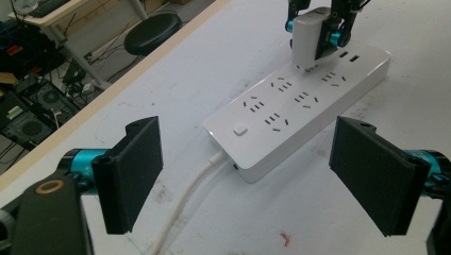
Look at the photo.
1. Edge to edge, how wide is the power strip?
8.8 centimeters
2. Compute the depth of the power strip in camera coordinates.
24.3 centimeters
